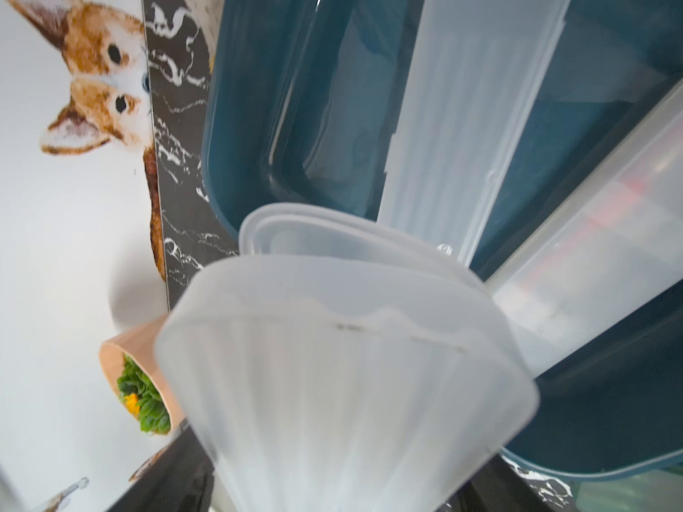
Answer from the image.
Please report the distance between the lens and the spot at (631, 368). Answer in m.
The spot at (631, 368) sits 0.187m from the camera.

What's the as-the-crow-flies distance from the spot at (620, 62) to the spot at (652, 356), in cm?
Straight-line distance, the spot at (620, 62) to the spot at (652, 356): 16.2cm.

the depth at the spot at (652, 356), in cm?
The distance between the lens and the spot at (652, 356) is 18.2cm.

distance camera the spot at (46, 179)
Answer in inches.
The distance from the camera to the spot at (46, 179) is 12.1in.

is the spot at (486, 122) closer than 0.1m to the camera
no

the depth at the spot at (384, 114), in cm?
The distance from the camera to the spot at (384, 114) is 22.5cm.

